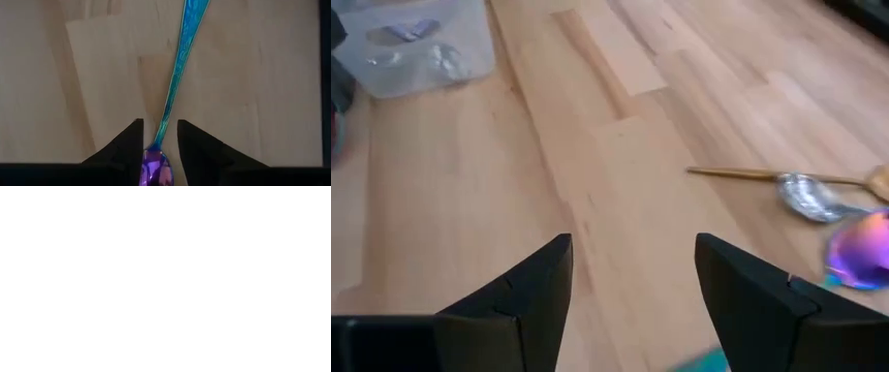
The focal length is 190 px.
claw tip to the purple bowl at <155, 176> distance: 2in.
